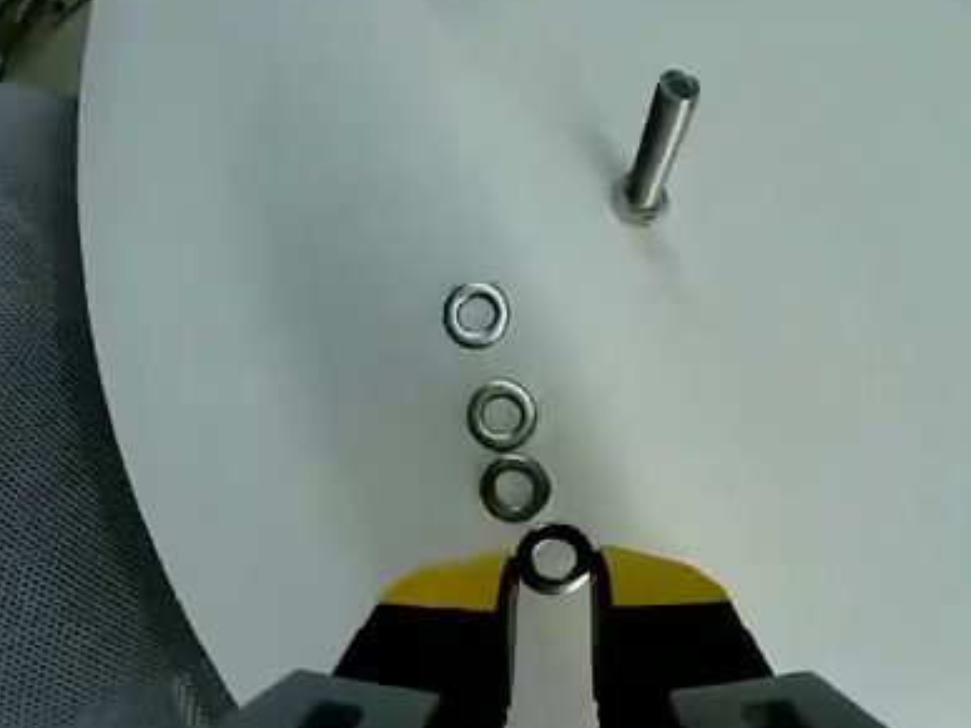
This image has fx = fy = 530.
Prompt: need width of the washer @ (495, 392)
I need it in millimetres. No need to be exact.
Response: 20 mm

